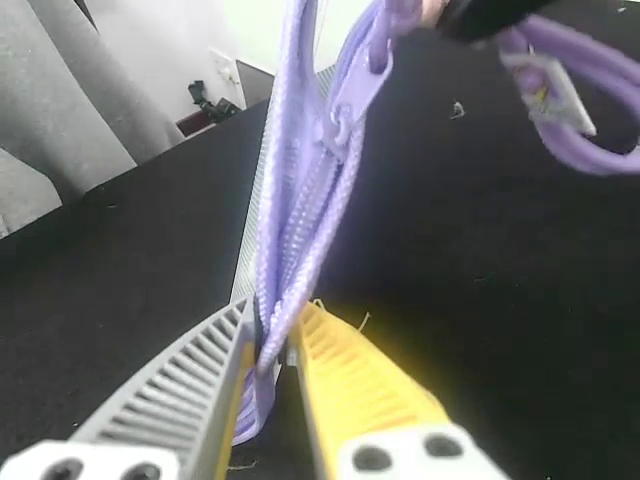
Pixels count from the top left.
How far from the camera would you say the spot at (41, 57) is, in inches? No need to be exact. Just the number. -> 17
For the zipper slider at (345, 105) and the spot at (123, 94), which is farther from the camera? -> spot at (123, 94)
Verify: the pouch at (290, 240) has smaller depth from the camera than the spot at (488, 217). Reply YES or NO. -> YES
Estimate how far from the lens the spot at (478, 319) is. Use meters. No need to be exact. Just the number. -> 0.27
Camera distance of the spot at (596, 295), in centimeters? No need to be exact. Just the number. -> 27
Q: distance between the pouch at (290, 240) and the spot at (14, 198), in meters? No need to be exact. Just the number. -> 0.38
